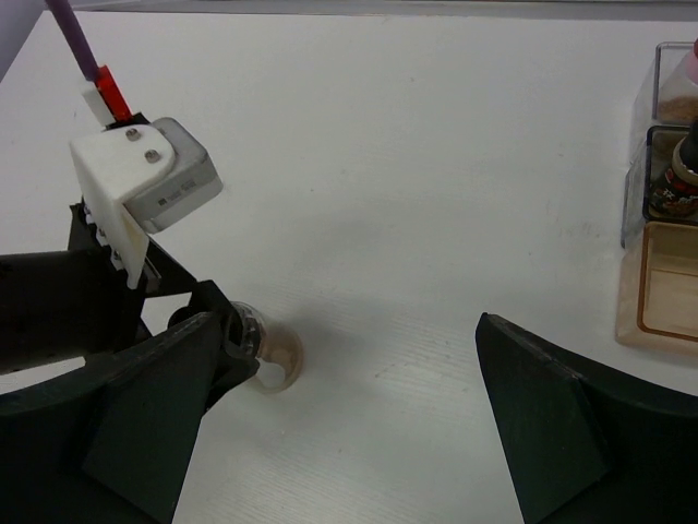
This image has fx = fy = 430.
Lateral offset, tool tip to the tray @ <668, 293>? Round it. right by 25 cm
The tray @ <668, 293> — how far ahead of the fingertips along the approach axis? Round it. approx. 12 cm
